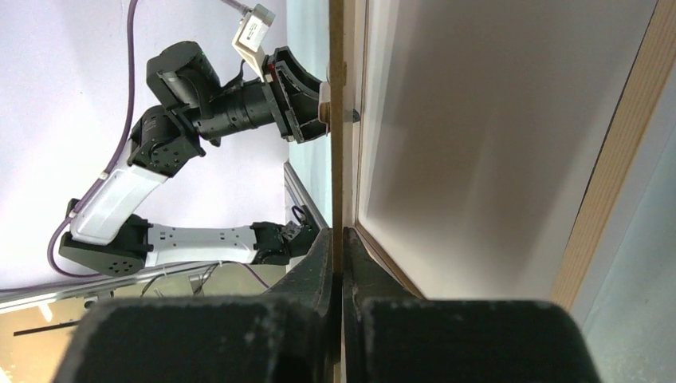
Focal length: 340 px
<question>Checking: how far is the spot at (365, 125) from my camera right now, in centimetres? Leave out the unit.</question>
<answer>45.1</answer>
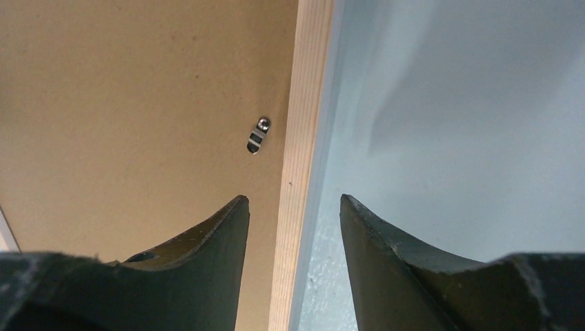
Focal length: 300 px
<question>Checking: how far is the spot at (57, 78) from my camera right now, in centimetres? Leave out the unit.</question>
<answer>20.3</answer>
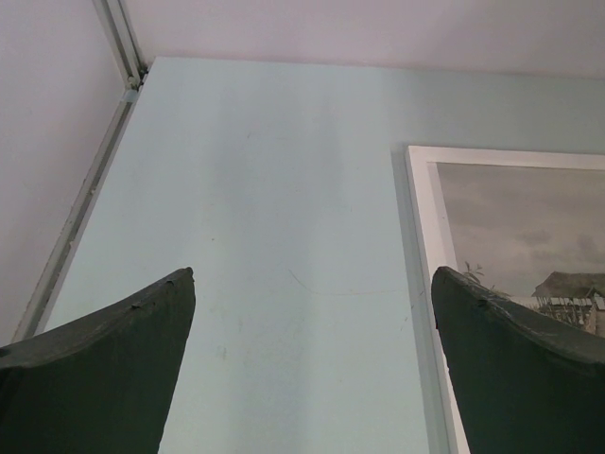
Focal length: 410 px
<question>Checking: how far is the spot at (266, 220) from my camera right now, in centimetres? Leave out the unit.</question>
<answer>46.4</answer>
